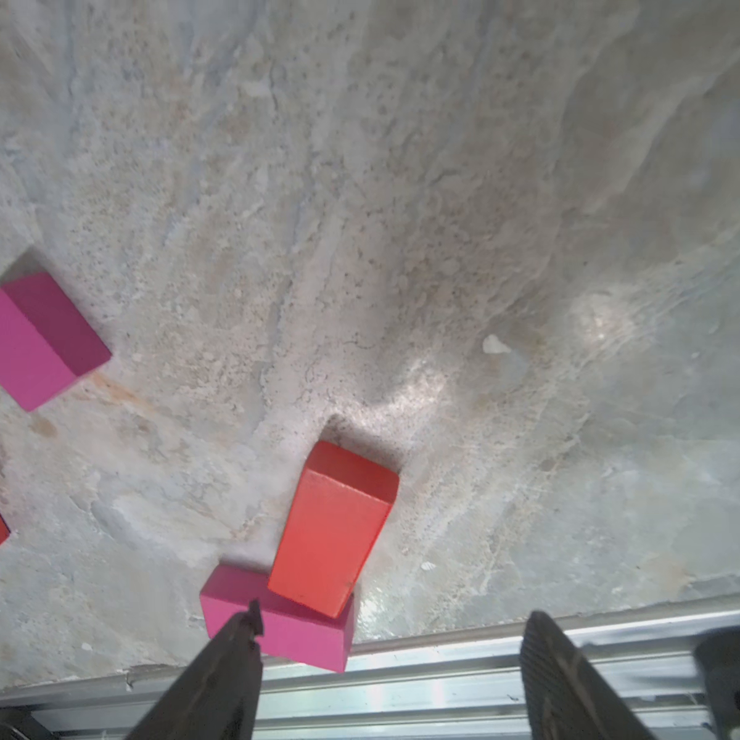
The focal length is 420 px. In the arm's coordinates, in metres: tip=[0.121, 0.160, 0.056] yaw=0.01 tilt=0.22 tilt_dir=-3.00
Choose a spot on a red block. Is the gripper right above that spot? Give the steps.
Red block: at (346, 491)
Going straight down, the gripper lands at: (423, 483)
Offset right in the image ≈ -0.021 m
Offset up in the image ≈ 0.005 m
Image right, in the arm's axes = (cos(yaw), sin(yaw)) = (cos(0.01), sin(0.01)) = (1.000, 0.010)
Image up, in the arm's axes = (-sin(yaw), cos(yaw)) = (-0.010, 1.000)
Move = offset right × image right + offset up × image up = -0.021 × (1.000, 0.010) + 0.005 × (-0.010, 1.000) = (-0.021, 0.005) m
Target = tip + move = (0.121, 0.160) + (-0.021, 0.005) = (0.100, 0.165) m
Distance to move = √((-0.021)² + 0.005²) = 0.022 m
Lined up (within 0.02 m)? 0.022 ≥ 0.02, so no
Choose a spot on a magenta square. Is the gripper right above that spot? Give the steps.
Magenta square: at (309, 638)
Going straight down, the gripper lands at: (423, 483)
Offset right in the image ≈ -0.039 m
Offset up in the image ≈ -0.066 m
Image right, in the arm's axes = (cos(yaw), sin(yaw)) = (cos(0.01), sin(0.01)) = (1.000, 0.010)
Image up, in the arm's axes = (-sin(yaw), cos(yaw)) = (-0.010, 1.000)
Move = offset right × image right + offset up × image up = -0.039 × (1.000, 0.010) + (-0.066) × (-0.010, 1.000) = (-0.038, -0.066) m
Target = tip + move = (0.121, 0.160) + (-0.038, -0.066) = (0.083, 0.094) m
Distance to move = √((-0.038)² + (-0.066)²) = 0.076 m
Lined up (within 0.02 m)? 0.076 ≥ 0.02, so no
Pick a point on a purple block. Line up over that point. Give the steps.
Purple block: at (29, 335)
Going straight down, the gripper lands at: (423, 483)
Offset right in the image ≈ -0.117 m
Offset up in the image ≈ 0.044 m
Image right, in the arm's axes = (cos(yaw), sin(yaw)) = (cos(0.01), sin(0.01)) = (1.000, 0.010)
Image up, in the arm's axes = (-sin(yaw), cos(yaw)) = (-0.010, 1.000)
Move = offset right × image right + offset up × image up = -0.117 × (1.000, 0.010) + 0.044 × (-0.010, 1.000) = (-0.117, 0.043) m
Target = tip + move = (0.121, 0.160) + (-0.117, 0.043) = (0.004, 0.203) m
Distance to move = √((-0.117)² + 0.043²) = 0.125 m
Already lined up (within 0.02 m)? 0.125 ≥ 0.02, so no
